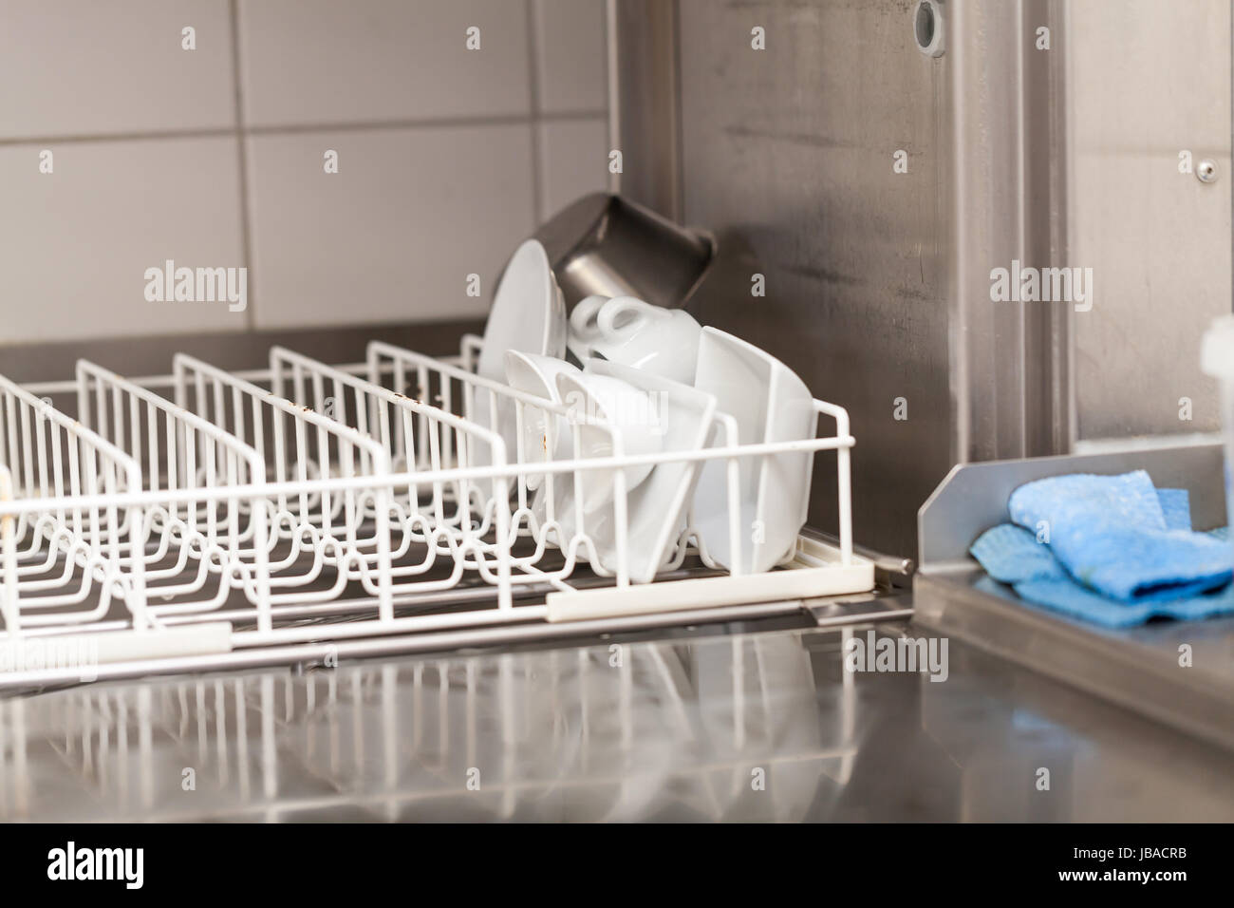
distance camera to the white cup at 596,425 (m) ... 1.33
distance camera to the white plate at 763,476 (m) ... 1.35
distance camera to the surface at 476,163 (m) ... 1.96
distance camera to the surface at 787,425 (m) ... 1.37
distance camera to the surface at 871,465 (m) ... 1.53
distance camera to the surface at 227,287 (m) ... 1.91
